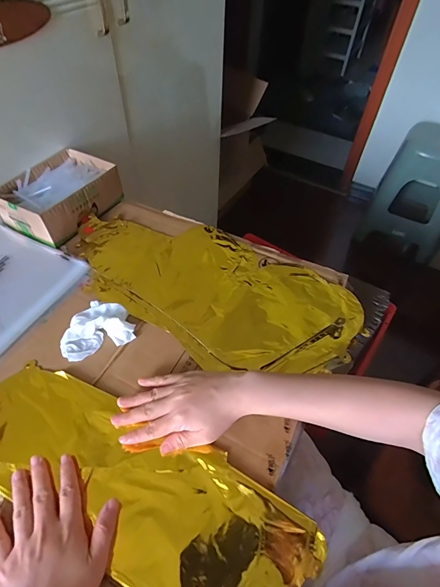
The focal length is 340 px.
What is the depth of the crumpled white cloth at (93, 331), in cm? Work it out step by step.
Endpoints: (60, 352), (134, 324)
True size ≈ 10.9 cm
Size in pixels = √((134 - 60)² + (352 - 324)²) = 79 px
Depth = focal length × true size / size in pixels = 340 × 10.9 / 79 = 46.9 cm
